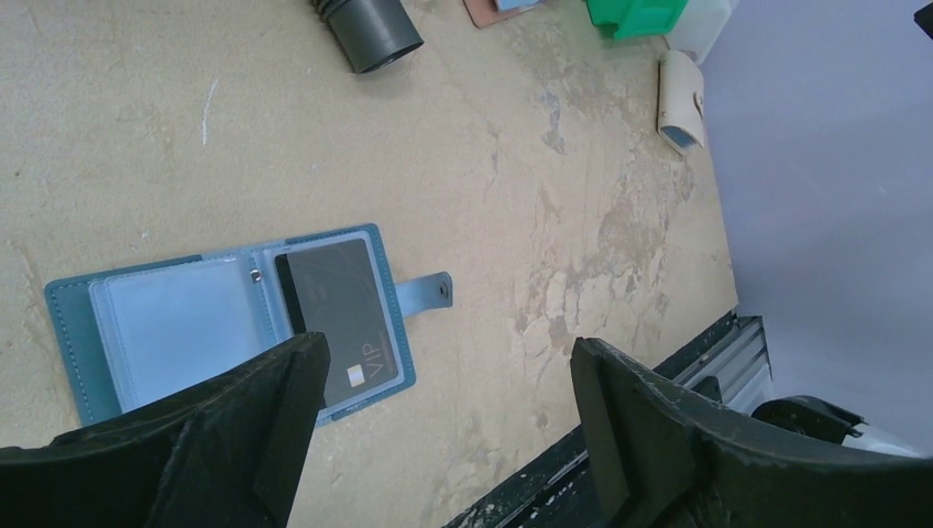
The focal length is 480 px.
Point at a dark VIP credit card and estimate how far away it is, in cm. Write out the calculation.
Position in the image: (325, 274)
Edges: (319, 248), (358, 393)
Apparent span = √((358 − 319)² + (393 − 248)²) = 150 px
Real span ≈ 8.5 cm
Distance from the camera = focal length × real span ÷ apparent span = 480 × 8.5 ÷ 150 = 27.2 cm
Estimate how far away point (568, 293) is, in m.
0.420
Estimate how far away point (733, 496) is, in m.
0.060
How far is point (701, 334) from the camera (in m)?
0.592
